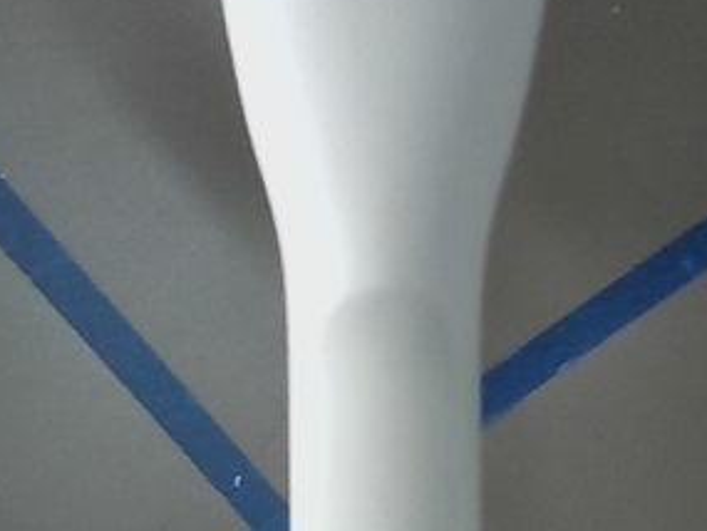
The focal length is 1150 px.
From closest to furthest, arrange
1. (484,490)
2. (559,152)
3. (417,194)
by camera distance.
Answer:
1. (417,194)
2. (559,152)
3. (484,490)

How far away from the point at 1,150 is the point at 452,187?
12.1cm

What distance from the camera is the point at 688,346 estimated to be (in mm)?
240

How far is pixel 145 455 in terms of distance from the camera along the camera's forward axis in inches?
9.56

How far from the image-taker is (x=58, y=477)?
0.798 feet

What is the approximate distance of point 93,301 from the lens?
0.231 m

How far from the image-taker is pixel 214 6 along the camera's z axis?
0.215 metres

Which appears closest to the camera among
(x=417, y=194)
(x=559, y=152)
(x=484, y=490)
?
(x=417, y=194)

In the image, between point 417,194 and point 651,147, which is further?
point 651,147

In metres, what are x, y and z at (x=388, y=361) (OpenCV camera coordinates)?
(0.004, 0.011, 0.129)

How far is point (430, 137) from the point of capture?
0.422ft

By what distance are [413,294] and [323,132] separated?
2.1 cm

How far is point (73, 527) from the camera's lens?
0.811 ft

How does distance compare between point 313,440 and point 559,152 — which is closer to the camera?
point 313,440

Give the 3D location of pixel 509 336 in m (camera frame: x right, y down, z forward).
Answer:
(0.032, 0.015, 0.238)

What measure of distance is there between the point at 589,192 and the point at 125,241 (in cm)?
9.2

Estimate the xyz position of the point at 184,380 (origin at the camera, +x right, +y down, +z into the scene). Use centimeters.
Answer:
(-3.5, 2.4, 23.8)

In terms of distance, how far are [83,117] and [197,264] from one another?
0.036 m

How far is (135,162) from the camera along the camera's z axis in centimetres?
22.3

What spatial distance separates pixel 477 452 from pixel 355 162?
0.037 m

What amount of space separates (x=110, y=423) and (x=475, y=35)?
0.463 feet

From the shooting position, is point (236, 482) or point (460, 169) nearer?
point (460, 169)

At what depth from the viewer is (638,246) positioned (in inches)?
9.18
